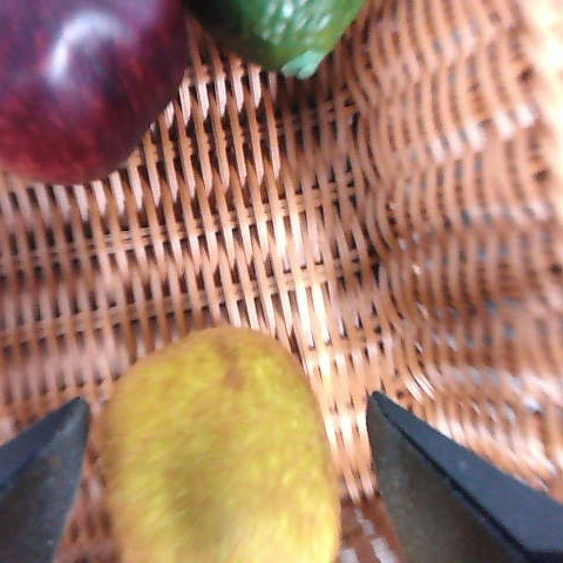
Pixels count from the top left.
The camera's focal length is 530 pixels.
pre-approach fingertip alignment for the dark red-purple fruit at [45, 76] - 1.4 in to the left, 2.8 in up
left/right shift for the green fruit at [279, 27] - 0.4 in to the right
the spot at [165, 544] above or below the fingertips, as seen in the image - Below
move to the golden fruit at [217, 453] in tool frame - 0.1 in to the left, 0.1 in down, 0.5 in back
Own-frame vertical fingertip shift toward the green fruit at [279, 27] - Up
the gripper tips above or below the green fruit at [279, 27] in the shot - Below
